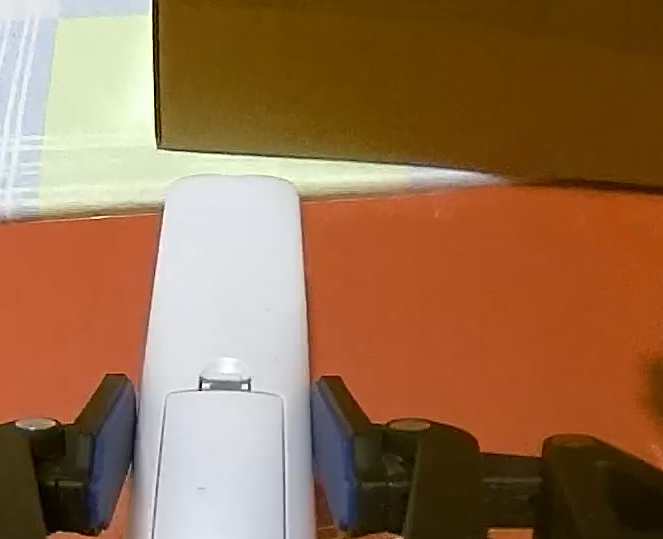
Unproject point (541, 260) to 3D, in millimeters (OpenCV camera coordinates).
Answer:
(84, -3, 290)

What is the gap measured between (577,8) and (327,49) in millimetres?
95

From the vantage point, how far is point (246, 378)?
16.0 centimetres

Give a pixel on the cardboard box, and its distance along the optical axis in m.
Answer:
(497, 37), 0.262 m

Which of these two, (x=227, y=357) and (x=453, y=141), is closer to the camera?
(x=227, y=357)

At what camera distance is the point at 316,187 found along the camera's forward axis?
0.970ft

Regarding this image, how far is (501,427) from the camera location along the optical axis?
0.23 meters

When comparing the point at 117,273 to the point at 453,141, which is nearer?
the point at 117,273

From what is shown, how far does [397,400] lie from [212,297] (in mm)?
85

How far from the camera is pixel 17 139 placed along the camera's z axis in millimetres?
289

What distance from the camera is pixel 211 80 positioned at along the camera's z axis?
0.27 m

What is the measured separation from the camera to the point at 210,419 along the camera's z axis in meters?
0.15

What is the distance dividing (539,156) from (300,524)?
22.0cm

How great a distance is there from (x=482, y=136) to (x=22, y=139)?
191 millimetres

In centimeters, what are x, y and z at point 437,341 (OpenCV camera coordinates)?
(3.7, 2.5, 25.5)

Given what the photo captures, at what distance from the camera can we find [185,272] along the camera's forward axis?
0.18 meters

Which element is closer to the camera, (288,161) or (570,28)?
(570,28)

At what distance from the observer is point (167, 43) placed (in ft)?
0.84
